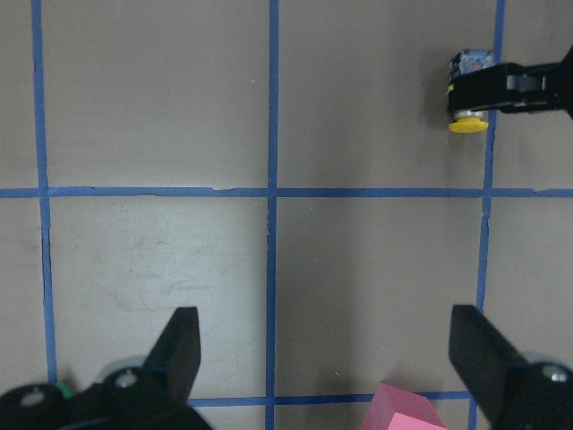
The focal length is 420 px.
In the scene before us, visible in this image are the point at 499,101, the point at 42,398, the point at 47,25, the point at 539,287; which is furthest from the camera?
the point at 539,287

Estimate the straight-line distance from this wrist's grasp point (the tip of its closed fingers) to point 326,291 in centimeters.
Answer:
30.9

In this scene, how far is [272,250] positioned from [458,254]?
20.8cm

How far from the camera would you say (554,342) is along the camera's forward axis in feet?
1.604

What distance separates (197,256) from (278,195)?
0.359ft

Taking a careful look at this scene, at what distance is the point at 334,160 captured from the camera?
448mm

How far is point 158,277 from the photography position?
0.450 meters

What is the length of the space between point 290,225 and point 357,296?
110mm

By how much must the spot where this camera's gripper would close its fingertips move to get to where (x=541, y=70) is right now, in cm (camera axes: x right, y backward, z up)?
(17.2, -15.0, 14.5)

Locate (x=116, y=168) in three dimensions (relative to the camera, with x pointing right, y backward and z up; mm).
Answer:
(-184, -434, 46)

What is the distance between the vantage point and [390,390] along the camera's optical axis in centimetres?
46.8

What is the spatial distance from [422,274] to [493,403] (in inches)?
14.54

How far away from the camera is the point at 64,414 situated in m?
0.095

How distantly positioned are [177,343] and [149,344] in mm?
375

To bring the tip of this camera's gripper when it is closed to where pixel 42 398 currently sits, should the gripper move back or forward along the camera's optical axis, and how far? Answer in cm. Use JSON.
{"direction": "back", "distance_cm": 6.6}

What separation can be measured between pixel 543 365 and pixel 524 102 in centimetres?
28.6

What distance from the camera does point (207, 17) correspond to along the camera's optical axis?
0.423m

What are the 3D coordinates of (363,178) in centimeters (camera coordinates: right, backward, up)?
(7.5, -45.2, 3.8)

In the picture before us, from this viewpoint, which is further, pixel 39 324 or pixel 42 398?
pixel 39 324

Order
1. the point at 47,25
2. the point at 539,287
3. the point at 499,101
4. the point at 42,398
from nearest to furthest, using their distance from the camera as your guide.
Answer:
1. the point at 42,398
2. the point at 499,101
3. the point at 47,25
4. the point at 539,287

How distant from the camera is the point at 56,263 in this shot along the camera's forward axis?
441 mm

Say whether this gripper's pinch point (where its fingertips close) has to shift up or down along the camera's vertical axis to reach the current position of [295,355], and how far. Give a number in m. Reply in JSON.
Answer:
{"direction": "down", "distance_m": 0.120}

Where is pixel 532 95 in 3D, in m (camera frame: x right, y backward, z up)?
(0.181, -0.317, 0.090)

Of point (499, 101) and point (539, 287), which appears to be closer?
point (499, 101)

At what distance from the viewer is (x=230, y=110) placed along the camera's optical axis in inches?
17.14

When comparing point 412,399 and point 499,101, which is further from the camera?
point 412,399

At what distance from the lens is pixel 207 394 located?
468 mm
